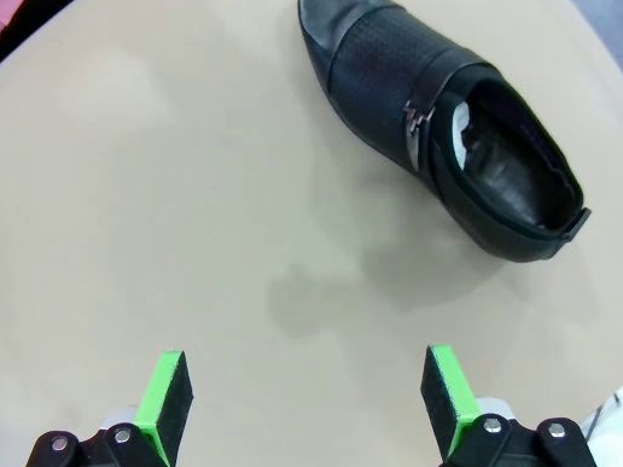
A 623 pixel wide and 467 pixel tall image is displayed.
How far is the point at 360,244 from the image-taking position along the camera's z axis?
12.95 inches

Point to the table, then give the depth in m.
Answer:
(155, 237), 0.338 m

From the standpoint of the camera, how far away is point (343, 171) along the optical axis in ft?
1.090

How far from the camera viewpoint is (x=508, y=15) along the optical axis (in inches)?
12.99

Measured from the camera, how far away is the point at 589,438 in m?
0.413

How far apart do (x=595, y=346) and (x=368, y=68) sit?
29.5 cm

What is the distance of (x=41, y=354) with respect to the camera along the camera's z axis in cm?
34.0

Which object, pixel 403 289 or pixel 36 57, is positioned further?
pixel 36 57

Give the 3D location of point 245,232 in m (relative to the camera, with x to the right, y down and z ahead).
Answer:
(-0.050, -0.001, 0.334)

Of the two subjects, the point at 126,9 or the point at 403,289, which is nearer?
the point at 403,289

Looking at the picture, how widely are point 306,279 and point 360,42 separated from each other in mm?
179

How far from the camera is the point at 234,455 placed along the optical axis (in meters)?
0.326

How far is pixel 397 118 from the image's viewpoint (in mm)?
272

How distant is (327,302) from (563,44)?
312 mm

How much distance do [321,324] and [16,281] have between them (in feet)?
0.938

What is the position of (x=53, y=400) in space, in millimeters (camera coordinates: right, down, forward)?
(-238, 155, 337)

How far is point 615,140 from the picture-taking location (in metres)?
0.320

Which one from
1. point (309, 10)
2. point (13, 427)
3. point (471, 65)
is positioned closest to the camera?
point (471, 65)
